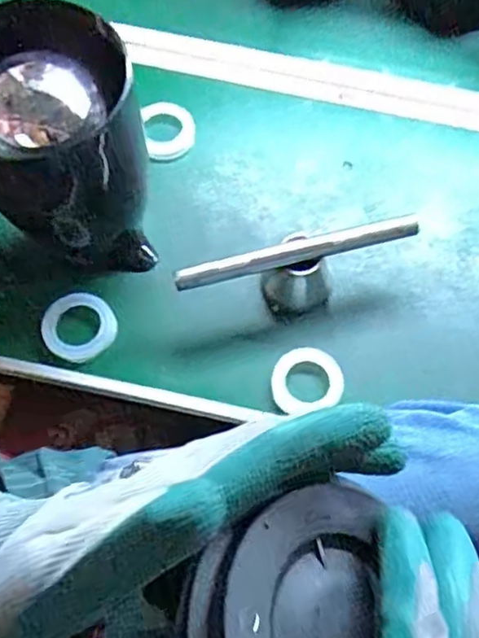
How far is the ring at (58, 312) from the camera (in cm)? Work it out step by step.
Edge pixels: (40, 327), (118, 327)
True size across the view: about 6.5 cm
Size in pixels = 118 - 40 = 78 px
Focal length: about 620 px
Distance from the camera = focal length * true size / size in pixels = 620 * 6.5 / 78 = 51.7 cm
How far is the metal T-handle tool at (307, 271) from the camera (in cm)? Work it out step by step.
Edge pixels: (178, 290), (417, 220)
True size across the view: about 20.6 cm
Size in pixels = sqrt((417 - 178)^2 + (290 - 220)^2) = 249 px
Distance from the camera = focal length * true size / size in pixels = 620 * 20.6 / 249 = 51.3 cm
